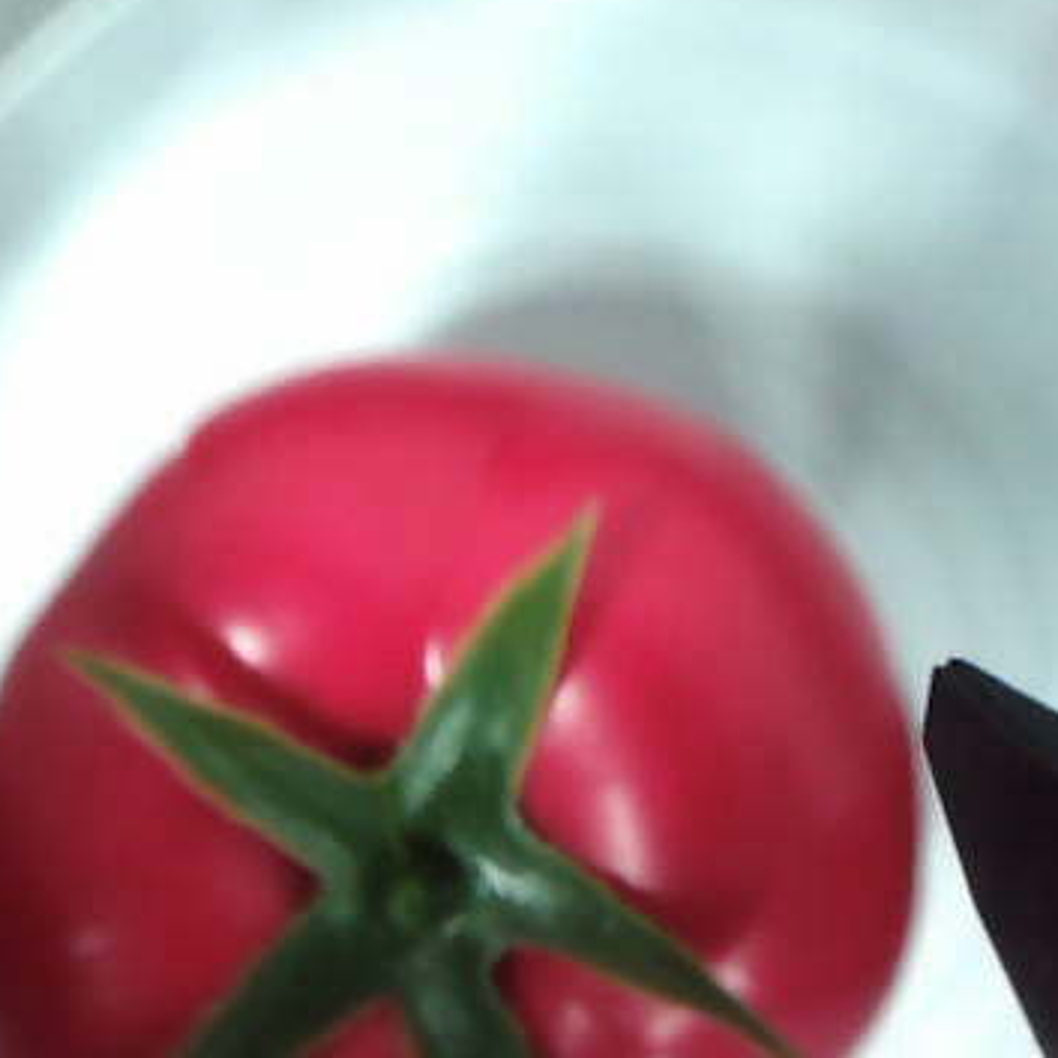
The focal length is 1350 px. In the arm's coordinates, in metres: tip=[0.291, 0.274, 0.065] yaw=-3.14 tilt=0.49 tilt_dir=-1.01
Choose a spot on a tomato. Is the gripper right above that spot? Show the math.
Tomato: pixel (427, 678)
Going straight down, the gripper lands at: (439, 707)
Error right in the picture ≈ 0.005 m
Error up in the picture ≈ 0.006 m
Picture right, in the arm's axes = (cos(yaw), sin(yaw)) = (cos(-3.14), sin(-3.14)) = (-1.000, -0.002)
Picture up, in the arm's axes = (-sin(yaw), cos(yaw)) = (0.002, -1.000)
Move = error right * picture right + error up * picture up = 0.005 * (-1.000, -0.002) + 0.006 * (0.002, -1.000) = (-0.005, -0.006) m
Goal = tip + move = (0.291, 0.274) + (-0.005, -0.006) = (0.286, 0.268) m
Distance to move = sqrt((-0.005)^2 + (-0.006)^2) = 0.008 m
Lined up (within 0.02 m)? 0.008 < 0.02, so yes
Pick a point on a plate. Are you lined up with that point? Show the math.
Plate: pixel (349, 148)
Going straight down, the gripper lands at: (439, 707)
Error right in the picture ≈ -0.019 m
Error up in the picture ≈ 0.058 m
Picture right, in the arm's axes = (cos(yaw), sin(yaw)) = (cos(-3.14), sin(-3.14)) = (-1.000, -0.002)
Picture up, in the arm's axes = (-sin(yaw), cos(yaw)) = (0.002, -1.000)
Move = error right * picture right + error up * picture up = -0.019 * (-1.000, -0.002) + 0.058 * (0.002, -1.000) = (0.019, -0.058) m
Goal = tip + move = (0.291, 0.274) + (0.019, -0.058) = (0.310, 0.216) m
Distance to move = sqrt(0.019^2 + (-0.058)^2) = 0.061 m
Lined up (within 0.02 m)? 0.061 >= 0.02, so no
